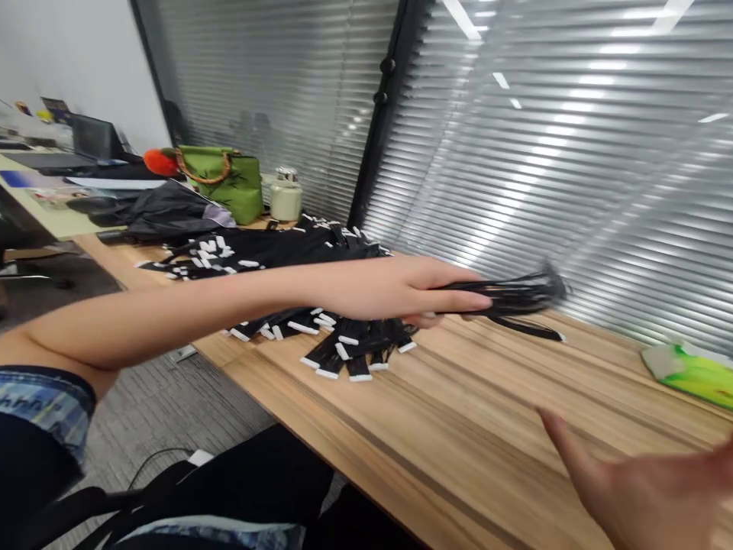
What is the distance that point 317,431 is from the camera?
0.274 meters

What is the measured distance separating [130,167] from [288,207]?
0.748 m

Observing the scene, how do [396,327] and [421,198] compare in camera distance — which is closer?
[396,327]

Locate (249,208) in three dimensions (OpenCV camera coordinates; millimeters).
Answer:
(-345, -261, 682)

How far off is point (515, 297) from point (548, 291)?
0.045m

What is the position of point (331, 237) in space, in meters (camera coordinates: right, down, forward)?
(-0.083, -0.117, 0.555)

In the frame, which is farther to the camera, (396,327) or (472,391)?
(396,327)

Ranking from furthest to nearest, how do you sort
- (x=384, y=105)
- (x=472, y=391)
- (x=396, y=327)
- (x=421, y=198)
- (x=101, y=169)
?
(x=421, y=198)
(x=101, y=169)
(x=384, y=105)
(x=396, y=327)
(x=472, y=391)

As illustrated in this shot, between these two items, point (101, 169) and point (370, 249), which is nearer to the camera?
point (370, 249)

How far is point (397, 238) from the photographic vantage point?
9.984ft

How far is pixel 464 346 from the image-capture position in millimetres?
446

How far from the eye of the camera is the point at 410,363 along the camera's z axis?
385 mm

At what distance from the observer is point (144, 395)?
0.835 metres

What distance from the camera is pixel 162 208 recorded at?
50.4 centimetres

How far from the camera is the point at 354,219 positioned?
2.564ft

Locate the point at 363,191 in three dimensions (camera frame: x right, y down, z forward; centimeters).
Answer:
(-1.1, -32.8, 70.4)

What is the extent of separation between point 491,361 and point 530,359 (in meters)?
0.085

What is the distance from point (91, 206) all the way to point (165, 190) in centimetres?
27.5

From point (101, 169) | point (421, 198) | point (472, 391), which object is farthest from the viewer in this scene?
point (421, 198)

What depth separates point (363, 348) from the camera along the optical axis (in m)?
0.382

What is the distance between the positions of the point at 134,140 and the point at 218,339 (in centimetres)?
165.7

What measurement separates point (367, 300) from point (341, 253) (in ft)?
1.265

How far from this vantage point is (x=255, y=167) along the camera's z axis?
0.613m
